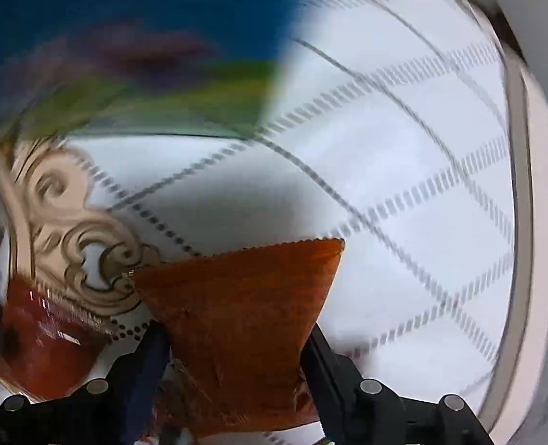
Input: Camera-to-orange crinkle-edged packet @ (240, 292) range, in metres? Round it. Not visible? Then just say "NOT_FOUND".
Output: 0.10 m
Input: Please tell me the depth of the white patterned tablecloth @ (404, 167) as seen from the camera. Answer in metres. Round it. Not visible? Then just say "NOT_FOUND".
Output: 0.12 m
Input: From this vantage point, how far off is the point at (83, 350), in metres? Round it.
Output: 0.12 m
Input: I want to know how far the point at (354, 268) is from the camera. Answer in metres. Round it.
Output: 0.12 m
